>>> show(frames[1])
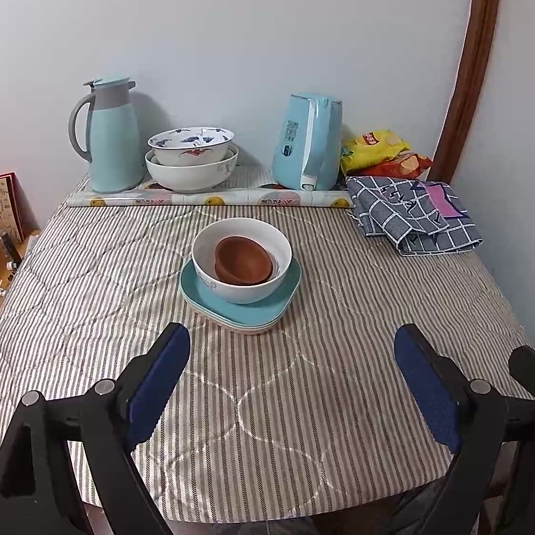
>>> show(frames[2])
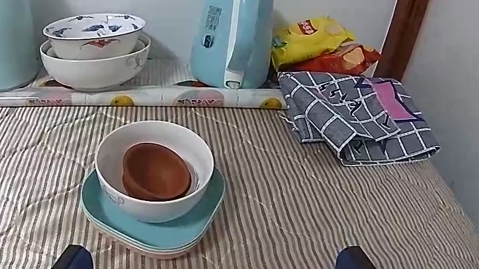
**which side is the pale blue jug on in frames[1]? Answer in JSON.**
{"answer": "left"}

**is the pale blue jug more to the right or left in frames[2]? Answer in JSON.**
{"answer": "left"}

